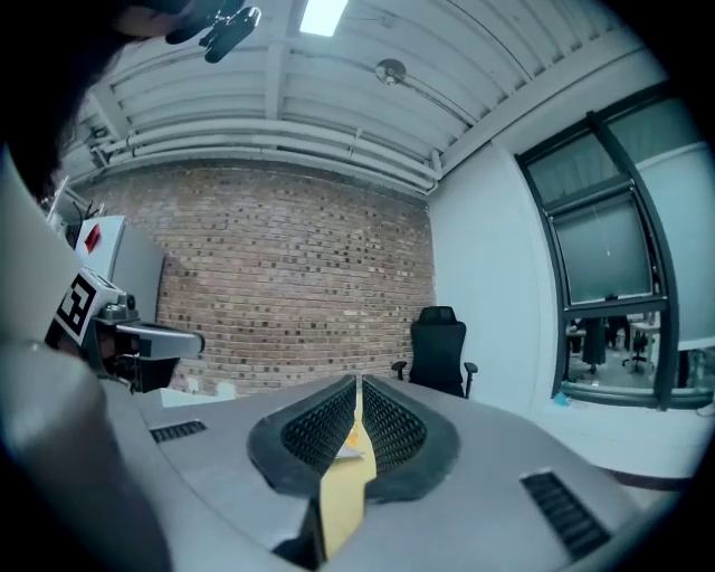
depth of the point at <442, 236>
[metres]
1.750m

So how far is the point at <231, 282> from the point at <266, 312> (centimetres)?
36.8cm

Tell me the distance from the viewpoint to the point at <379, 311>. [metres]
1.549m

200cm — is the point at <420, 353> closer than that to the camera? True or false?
true

